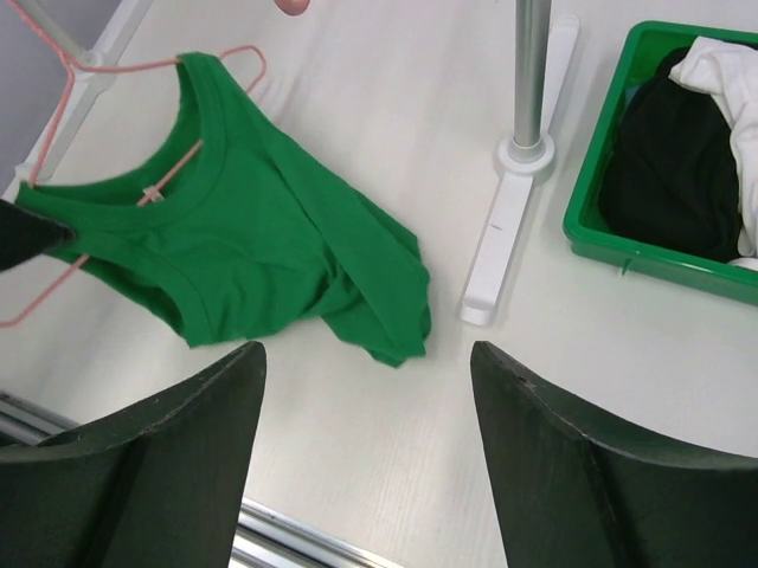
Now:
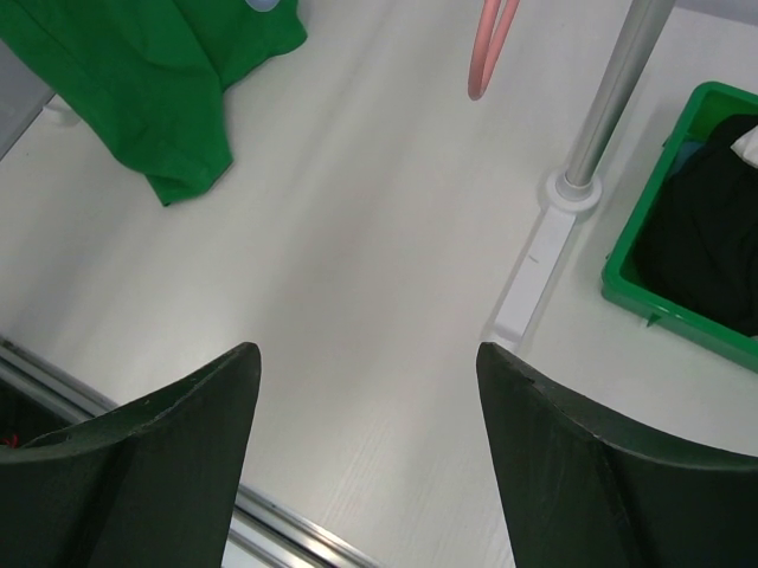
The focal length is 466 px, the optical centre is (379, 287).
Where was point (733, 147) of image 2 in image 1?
[670, 76]
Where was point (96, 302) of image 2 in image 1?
[82, 342]
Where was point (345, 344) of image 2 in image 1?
[322, 343]
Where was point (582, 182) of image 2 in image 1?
[530, 142]
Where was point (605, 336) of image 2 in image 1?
[582, 292]
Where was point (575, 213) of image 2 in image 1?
[531, 174]
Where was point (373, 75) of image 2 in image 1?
[320, 82]
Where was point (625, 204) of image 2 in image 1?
[583, 158]
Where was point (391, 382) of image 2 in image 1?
[372, 373]
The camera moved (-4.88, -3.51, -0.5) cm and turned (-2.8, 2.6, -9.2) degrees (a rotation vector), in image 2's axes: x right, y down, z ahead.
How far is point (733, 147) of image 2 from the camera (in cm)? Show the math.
Match in image 1: (670, 76)
Lens distortion: small
With the camera's turn undone = (670, 76) rotated by (2.8, -2.6, 9.2) degrees = (678, 102)
Disparity in x = 678 − 733 = -55 px
Pixels from centre = 678 − 379 = 299 px
Depth = (focal length × move right − pixels from centre × move ahead) ÷ disparity = (466 × (-4.88) − 299 × (-0.5)) ÷ (-55) = (-2274.08 − (-149.5)) ÷ (-55) = -2124.58 ÷ (-55) = 38.6 cm
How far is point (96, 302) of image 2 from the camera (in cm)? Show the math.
Match in image 1: (82, 342)
Lens distortion: small
With the camera's turn undone = (82, 342) rotated by (2.8, -2.6, 9.2) degrees = (49, 269)
Disparity in x = 49 − 96 = -47 px
Pixels from centre = 49 − 379 = -330 px
Depth = (focal length × move right − pixels from centre × move ahead) ÷ disparity = (466 × (-4.88) − (-330) × (-0.5)) ÷ (-47) = (-2274.08 − 165) ÷ (-47) = -2439.08 ÷ (-47) = 51.9 cm
